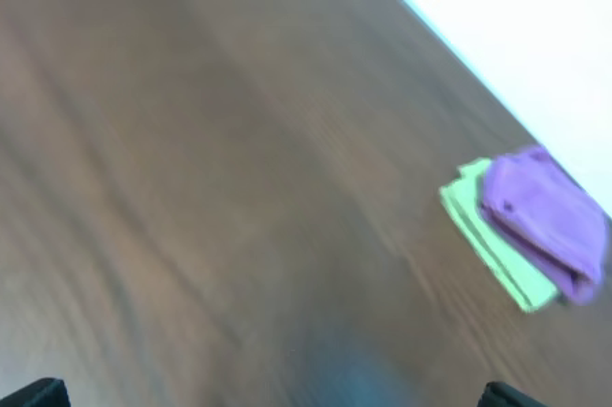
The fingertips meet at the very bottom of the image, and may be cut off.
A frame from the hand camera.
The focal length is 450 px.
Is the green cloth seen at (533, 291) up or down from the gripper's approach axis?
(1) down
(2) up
(1)
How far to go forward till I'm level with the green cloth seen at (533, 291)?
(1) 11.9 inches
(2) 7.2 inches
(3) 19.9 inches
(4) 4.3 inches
(1)
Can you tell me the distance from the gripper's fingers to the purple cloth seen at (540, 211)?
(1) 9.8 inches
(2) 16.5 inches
(2)
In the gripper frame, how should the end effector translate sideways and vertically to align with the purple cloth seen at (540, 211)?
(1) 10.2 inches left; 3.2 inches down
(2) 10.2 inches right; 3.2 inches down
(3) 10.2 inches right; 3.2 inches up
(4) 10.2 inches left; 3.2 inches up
(2)
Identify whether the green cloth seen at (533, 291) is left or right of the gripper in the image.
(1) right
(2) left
(1)
